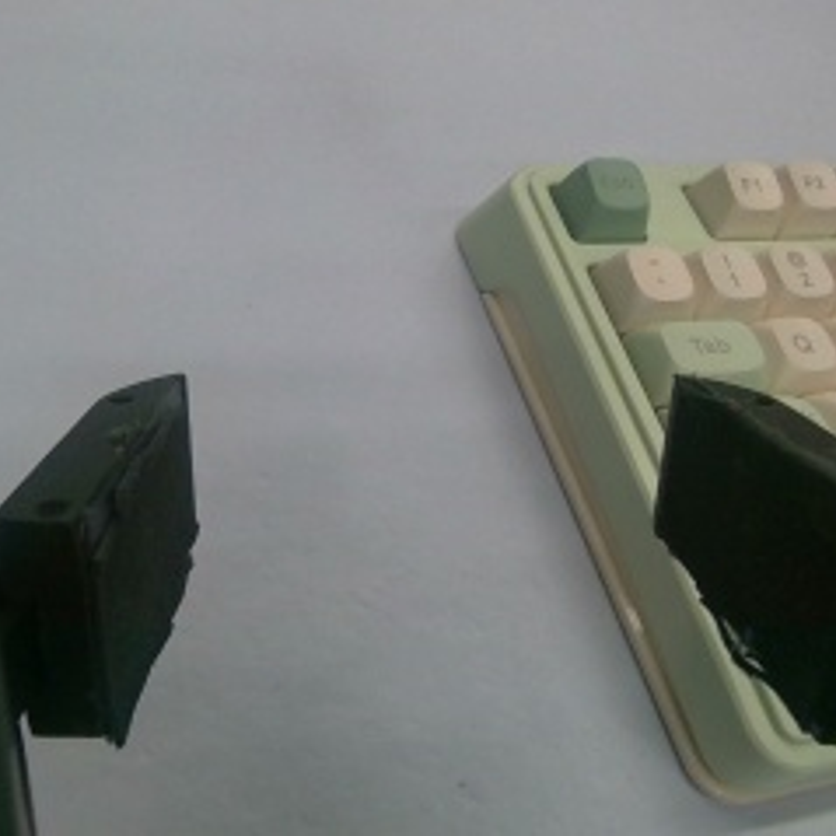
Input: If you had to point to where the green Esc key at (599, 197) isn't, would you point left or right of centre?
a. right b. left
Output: b
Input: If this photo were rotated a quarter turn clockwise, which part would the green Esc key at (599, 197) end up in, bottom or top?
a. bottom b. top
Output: a
